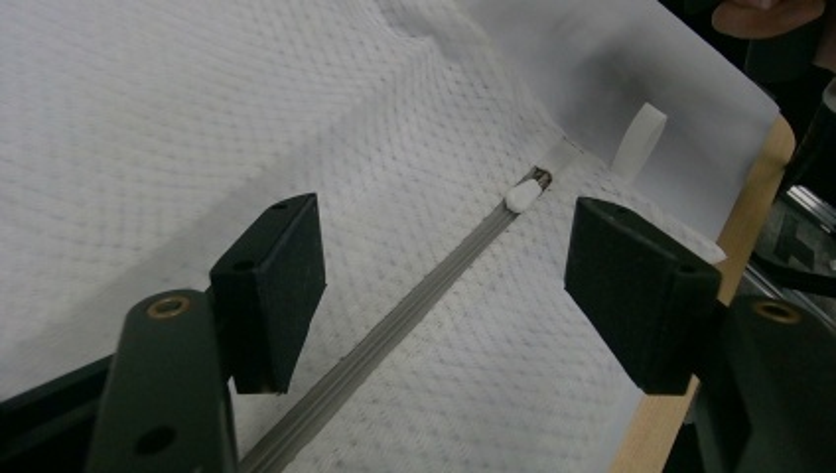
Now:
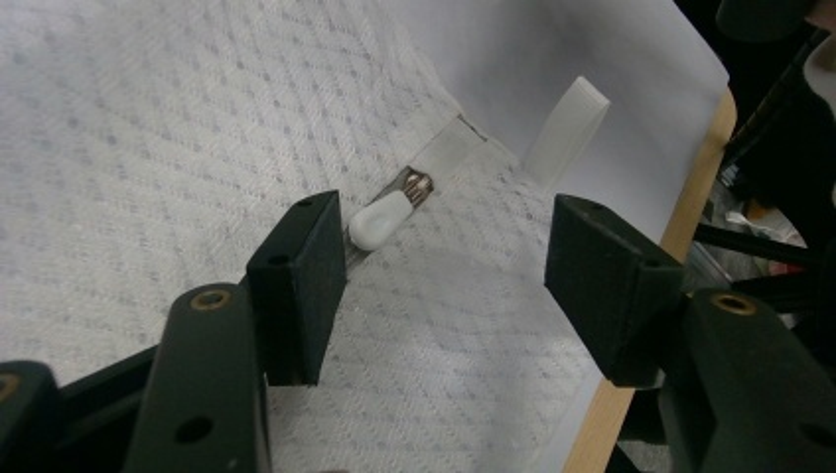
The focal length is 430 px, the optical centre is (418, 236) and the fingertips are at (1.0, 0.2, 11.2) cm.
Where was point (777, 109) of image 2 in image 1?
[826, 127]
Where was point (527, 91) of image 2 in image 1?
[611, 117]
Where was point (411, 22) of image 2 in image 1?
[530, 80]
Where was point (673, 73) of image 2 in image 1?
[725, 110]
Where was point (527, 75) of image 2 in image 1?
[609, 110]
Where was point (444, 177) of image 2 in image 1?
[558, 174]
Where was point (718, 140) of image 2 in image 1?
[776, 161]
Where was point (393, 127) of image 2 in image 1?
[525, 142]
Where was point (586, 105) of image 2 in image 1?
[651, 121]
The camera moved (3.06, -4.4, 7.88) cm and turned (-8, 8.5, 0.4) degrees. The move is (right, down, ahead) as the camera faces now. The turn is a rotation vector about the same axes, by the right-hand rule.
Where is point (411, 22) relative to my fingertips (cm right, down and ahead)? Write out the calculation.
Same point in image 1: (530, 80)
Lens distortion: small
Without the rotation = (530, 80) rotated by (8, -8.5, -0.4) degrees = (467, 13)
Disparity in x = 467 - 411 = 56 px
Pixels from centre = 467 - 418 = 49 px
Depth = (focal length * move right - pixels from centre * move ahead) / disparity = (430 * 3.06 - 49 * 7.88) / 56 = (1315.8 - 386.12) / 56 = 929.68 / 56 = 16.6 cm
Right of the camera = (x - centre x) * depth / focal length = (411 - 418) * 16.6 / 430 = -0.3 cm
Down from the camera = (y - centre y) * depth / focal length = (22 - 236) * 16.6 / 430 = -8.3 cm
Offset = (right, down, depth) - fingertips = (-0.3, -8.3, 16.6) - (1.0, 0.2, 11.2) = (-1.3, -8.5, 5.4) cm
Is that point where the fingertips would close? no
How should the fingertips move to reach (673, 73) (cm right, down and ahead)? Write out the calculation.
Same point in image 1: (725, 110)
Lens distortion: small, but the parallax is too slight for a reliable depth
Depth by eye ≈ 23.9 cm
Right of the camera ≈ 14.4 cm
Down from the camera ≈ -9.2 cm
Offset = (right, down, depth) - fingertips = (14.4, -9.2, 23.9) - (1.0, 0.2, 11.2) = (13.4, -9.4, 12.7) cm
Is that point where the fingertips would close? no
